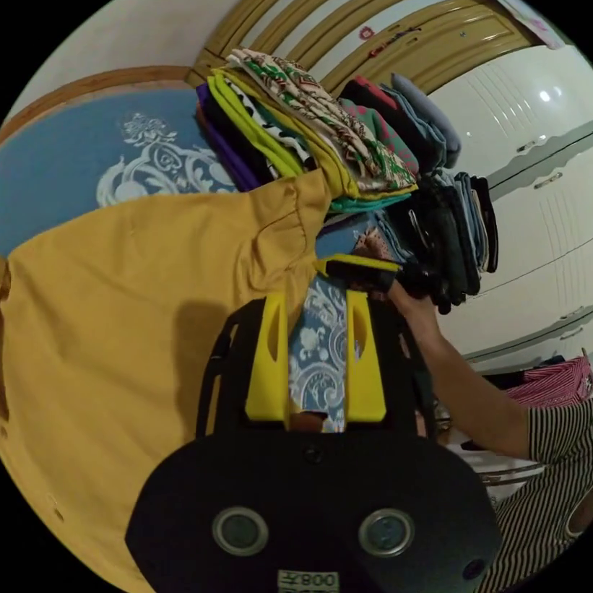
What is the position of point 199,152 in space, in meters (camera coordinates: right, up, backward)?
(-0.197, 0.282, -0.322)

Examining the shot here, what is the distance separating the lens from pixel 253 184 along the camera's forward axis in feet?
1.044

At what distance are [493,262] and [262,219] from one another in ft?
3.000

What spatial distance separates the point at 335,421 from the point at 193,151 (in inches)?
21.98

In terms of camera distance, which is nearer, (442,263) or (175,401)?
(175,401)

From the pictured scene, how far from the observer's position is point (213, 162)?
1.099ft

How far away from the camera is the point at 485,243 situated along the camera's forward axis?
575mm

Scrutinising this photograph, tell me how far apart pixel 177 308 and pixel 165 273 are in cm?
4.6

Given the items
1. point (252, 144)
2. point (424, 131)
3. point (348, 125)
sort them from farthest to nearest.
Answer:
point (424, 131) > point (252, 144) > point (348, 125)

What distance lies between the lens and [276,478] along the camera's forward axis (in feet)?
0.134

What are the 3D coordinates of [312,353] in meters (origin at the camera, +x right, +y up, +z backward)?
(0.025, -0.092, -0.321)

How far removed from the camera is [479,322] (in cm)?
115.6

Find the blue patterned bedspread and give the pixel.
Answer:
(58, 164)

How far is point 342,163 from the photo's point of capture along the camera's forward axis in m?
0.238

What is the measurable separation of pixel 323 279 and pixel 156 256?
11.34 inches

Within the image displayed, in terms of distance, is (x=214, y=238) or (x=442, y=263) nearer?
(x=214, y=238)

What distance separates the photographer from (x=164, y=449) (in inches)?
5.84

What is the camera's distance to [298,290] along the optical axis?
0.320m
